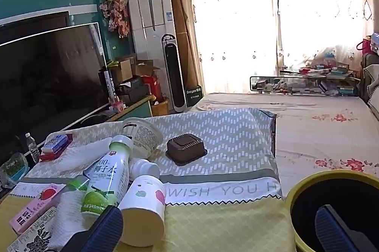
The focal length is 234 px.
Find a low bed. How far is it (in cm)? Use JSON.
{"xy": [327, 130], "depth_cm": 158.3}
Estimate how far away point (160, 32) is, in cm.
245.2
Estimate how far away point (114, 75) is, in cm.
205.3
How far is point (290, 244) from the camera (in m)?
0.248
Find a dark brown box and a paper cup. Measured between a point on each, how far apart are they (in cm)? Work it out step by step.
Dark brown box: pixel (185, 149), depth ≈ 42.8 cm
Paper cup: pixel (143, 214), depth ≈ 24.4 cm
Gap in the image plane ≈ 7.1 cm
Depth gap = 42.8 - 24.4 = 18.4 cm
Distance = sqrt(gap in the image plane^2 + depth gap^2) = sqrt(7.1^2 + 18.4^2) = 19.7 cm
